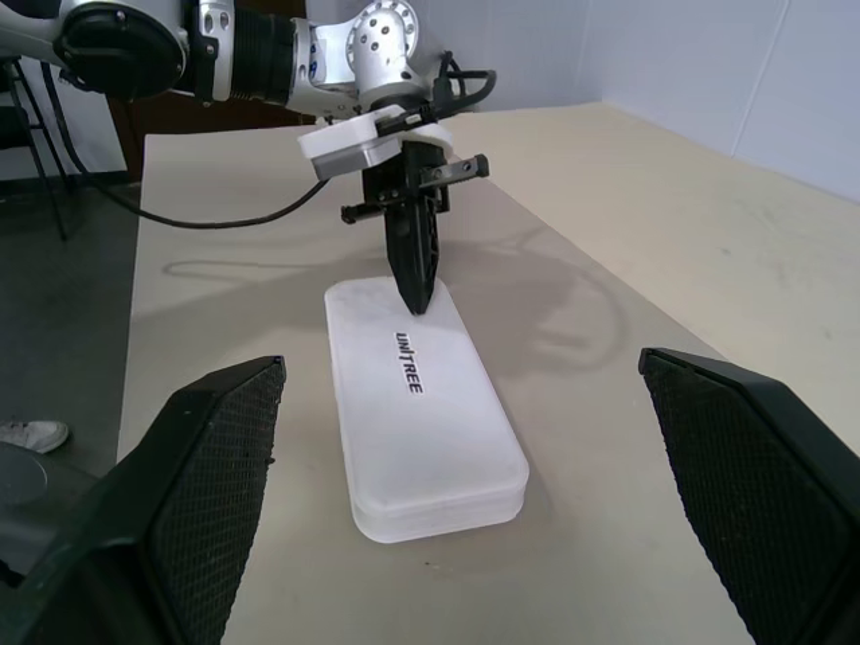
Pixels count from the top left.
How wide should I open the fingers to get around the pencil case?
~0.081 meters

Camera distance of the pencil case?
~0.261 meters

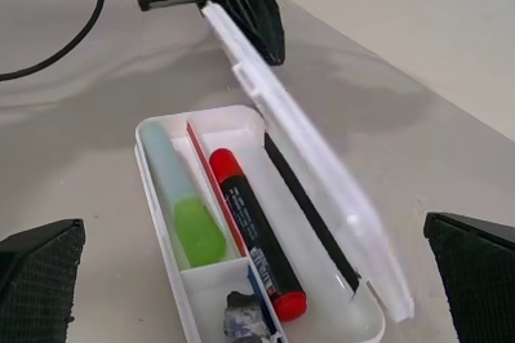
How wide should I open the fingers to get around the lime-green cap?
~0.022 meters

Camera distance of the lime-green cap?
~0.285 meters

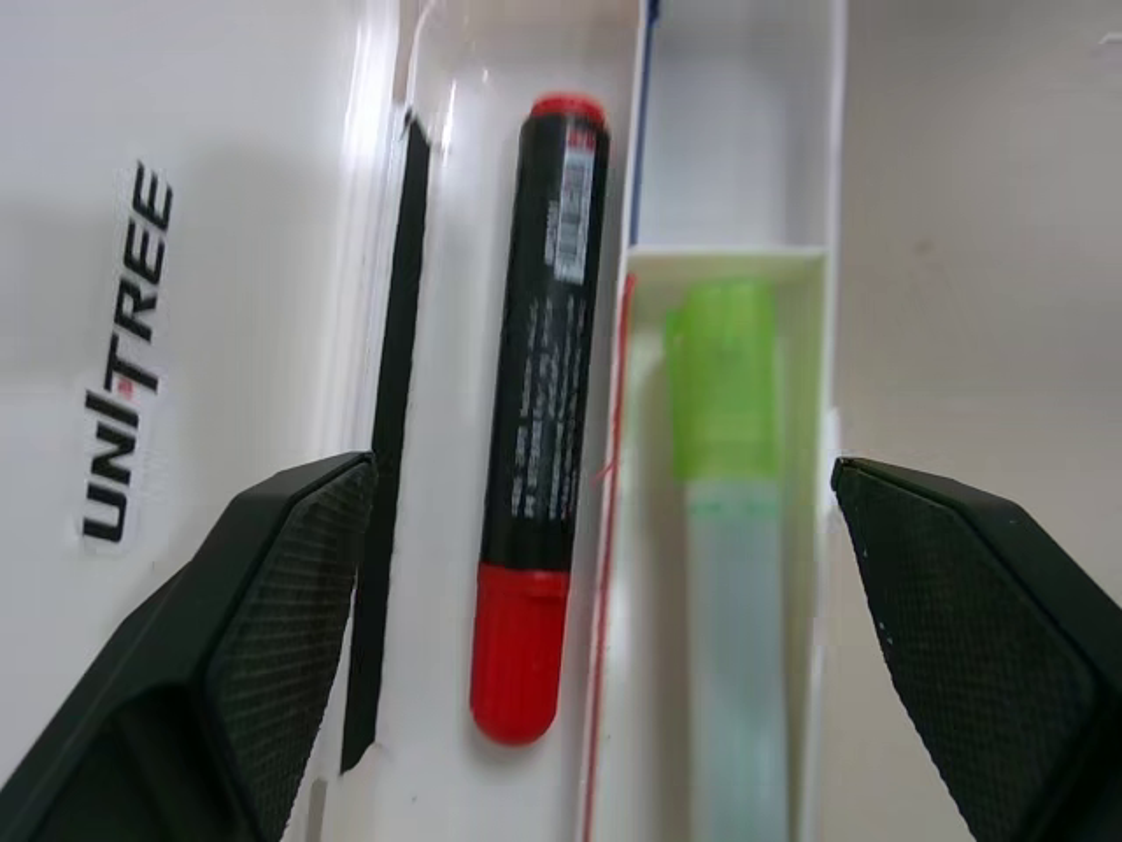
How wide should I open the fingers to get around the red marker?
~0.018 meters

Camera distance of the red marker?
~0.139 meters

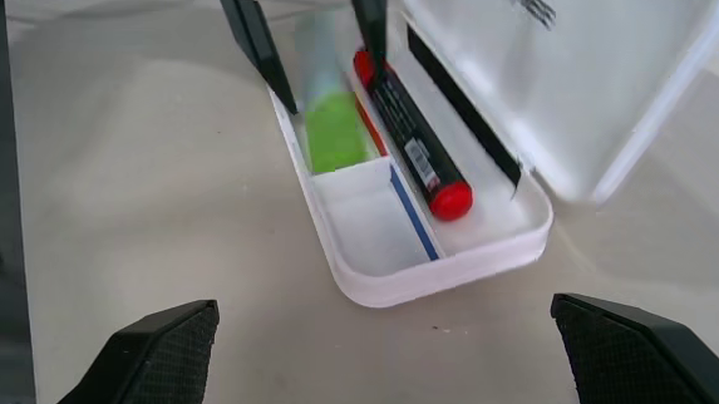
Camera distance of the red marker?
~0.229 meters

